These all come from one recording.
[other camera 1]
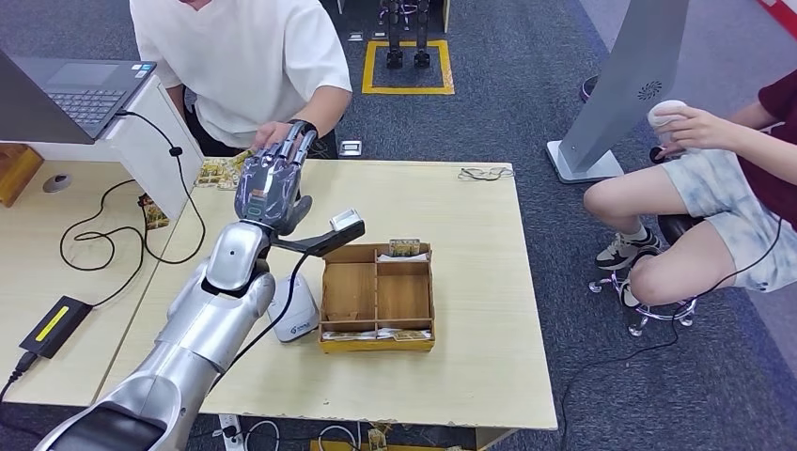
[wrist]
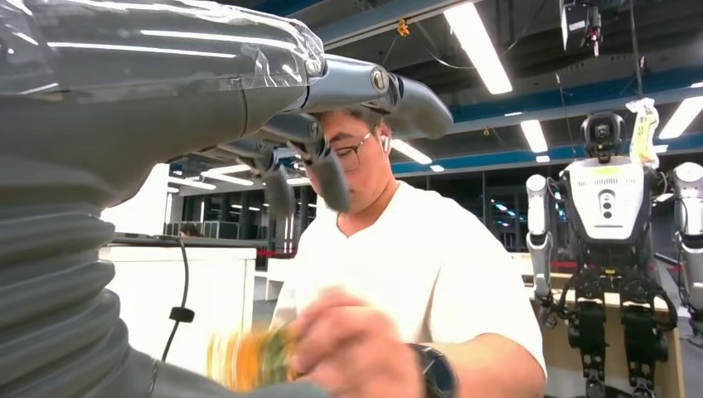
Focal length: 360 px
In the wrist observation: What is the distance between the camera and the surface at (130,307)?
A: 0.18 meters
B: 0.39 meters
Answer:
B
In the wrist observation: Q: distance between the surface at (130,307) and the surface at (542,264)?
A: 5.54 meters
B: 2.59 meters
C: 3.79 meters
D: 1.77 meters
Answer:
D
